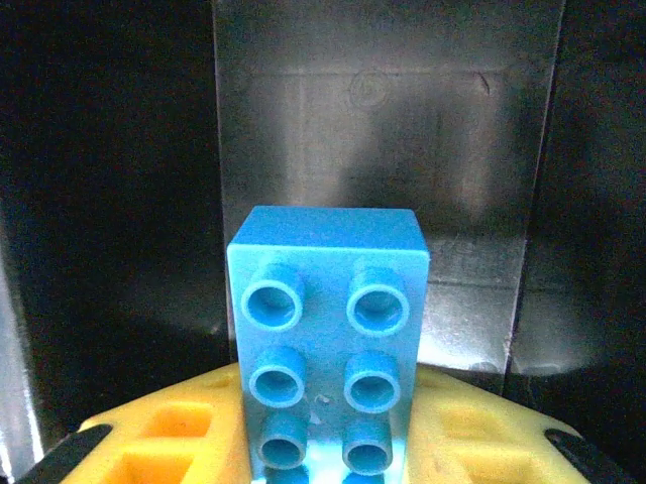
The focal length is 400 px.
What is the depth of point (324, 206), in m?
0.12
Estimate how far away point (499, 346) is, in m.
0.12
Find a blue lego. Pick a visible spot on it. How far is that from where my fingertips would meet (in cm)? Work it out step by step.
Where the fingertips would meet: pixel (326, 383), depth ≈ 9.4 cm
Blue lego: pixel (328, 281), depth ≈ 6.3 cm
Forward = object depth − fingertip depth = 6.3 − 9.4 = -3.1 cm
Right of the fingertips ≈ 0.0 cm
Down from the fingertips ≈ -2.7 cm
Straight-line distance = √(forward² + right² + down²) = √((-3.1)² + 0.0² + (-2.7)²) = 4.1 cm
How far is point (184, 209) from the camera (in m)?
0.11
